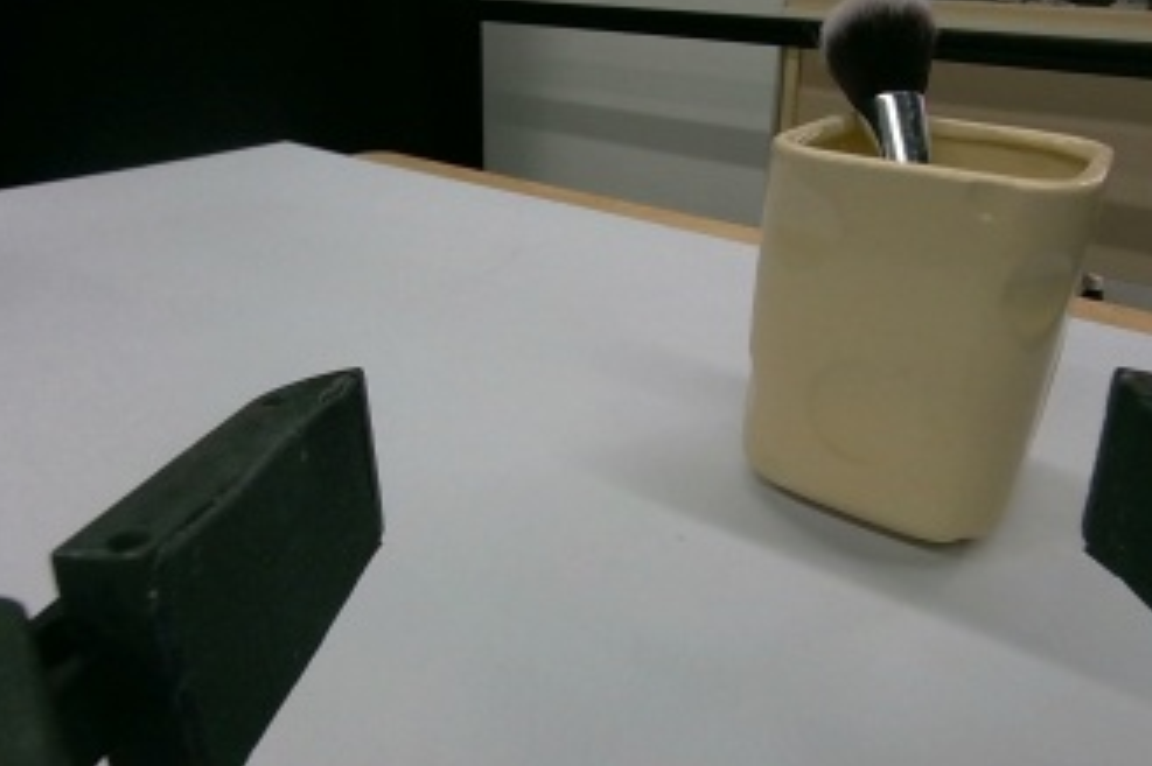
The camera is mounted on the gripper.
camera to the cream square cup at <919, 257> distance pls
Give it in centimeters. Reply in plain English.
The cream square cup at <919, 257> has a depth from the camera of 18.3 cm.

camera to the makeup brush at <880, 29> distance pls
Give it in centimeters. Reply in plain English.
The makeup brush at <880, 29> has a depth from the camera of 22.9 cm.

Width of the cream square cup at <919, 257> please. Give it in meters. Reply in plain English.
The cream square cup at <919, 257> has a width of 0.078 m.

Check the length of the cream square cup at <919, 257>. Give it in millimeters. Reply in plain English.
The longest side of the cream square cup at <919, 257> is approximately 128 mm.

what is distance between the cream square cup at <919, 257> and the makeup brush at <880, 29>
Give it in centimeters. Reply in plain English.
The 3D distance between the cream square cup at <919, 257> and the makeup brush at <880, 29> comes to 8.7 cm.

